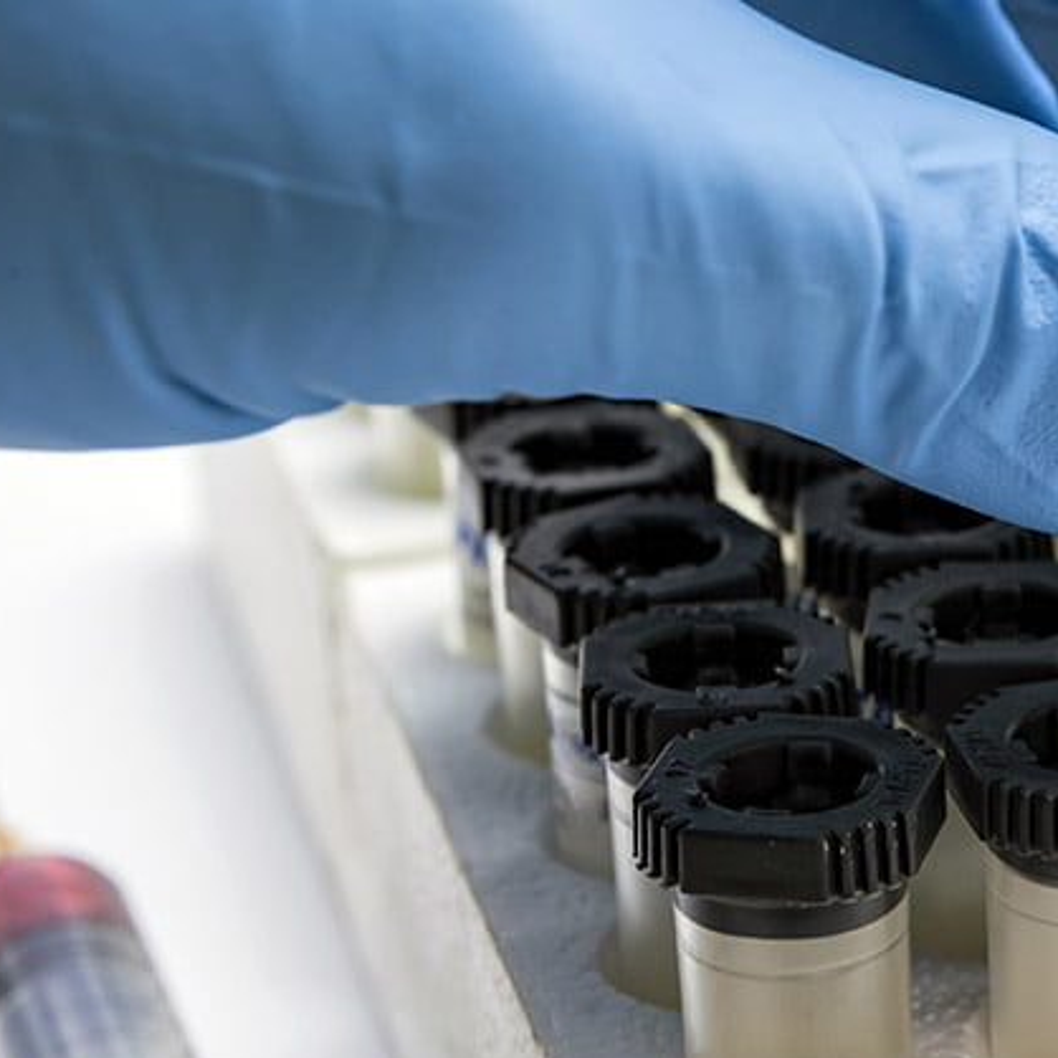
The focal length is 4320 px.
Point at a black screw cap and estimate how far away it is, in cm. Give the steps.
Position in the image: (788, 811)
Endpoints: (634, 823), (940, 801)
Span in the image = sqrt((940 - 634)^2 + (823 - 801)^2) = 307 px
Actual span ≈ 1.9 cm
Depth = focal length * actual span / span in the image = 4320 * 1.9 / 307 = 26.7 cm
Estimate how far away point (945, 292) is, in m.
0.255
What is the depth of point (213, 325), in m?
0.243
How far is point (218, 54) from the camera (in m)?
0.237
